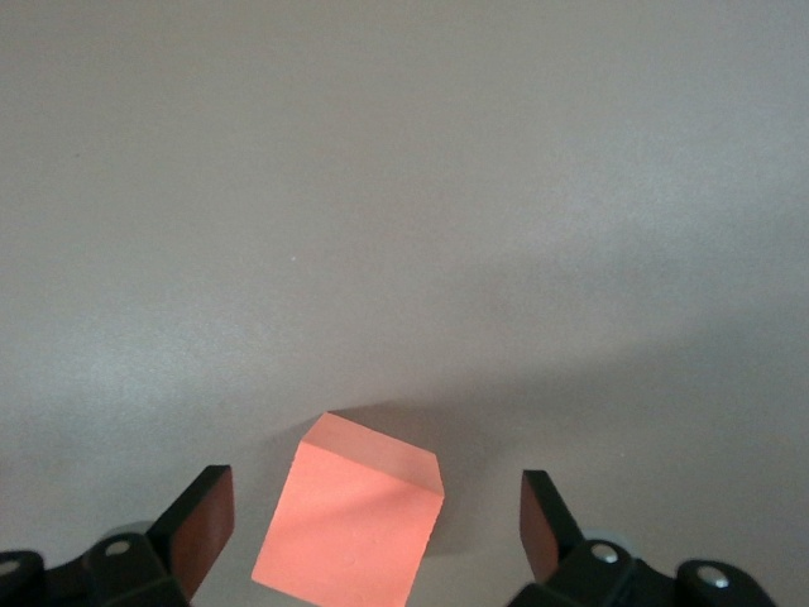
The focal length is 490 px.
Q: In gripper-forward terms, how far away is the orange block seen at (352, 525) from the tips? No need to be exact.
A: Something like 3 centimeters.
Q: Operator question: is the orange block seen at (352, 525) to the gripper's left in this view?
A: Yep
